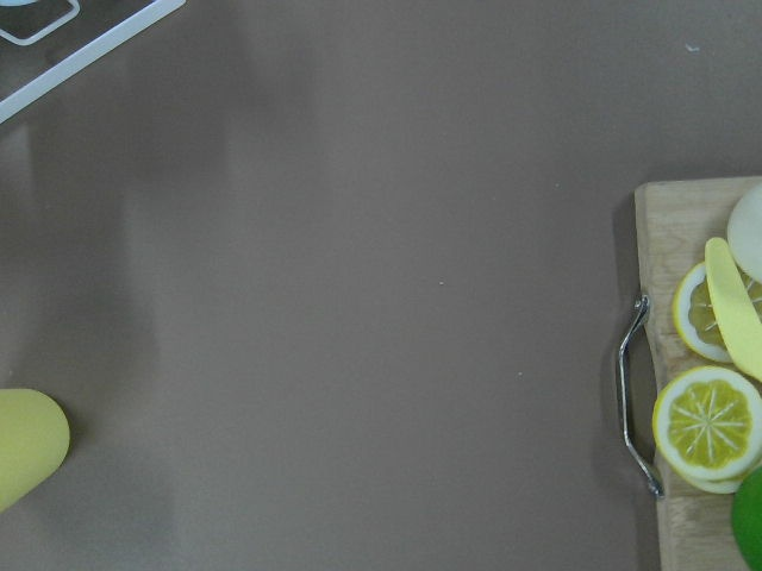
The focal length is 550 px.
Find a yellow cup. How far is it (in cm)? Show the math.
Location: (32, 422)
Opposite edges: (35, 390), (35, 487)
Size in the image = 487 - 390 = 97 px
True size ≈ 5.4 cm
Depth = focal length · true size / size in the image = 550 · 5.4 / 97 = 30.6 cm
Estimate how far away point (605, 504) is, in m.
0.321
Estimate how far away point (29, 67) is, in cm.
33.9
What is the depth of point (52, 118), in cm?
33.9
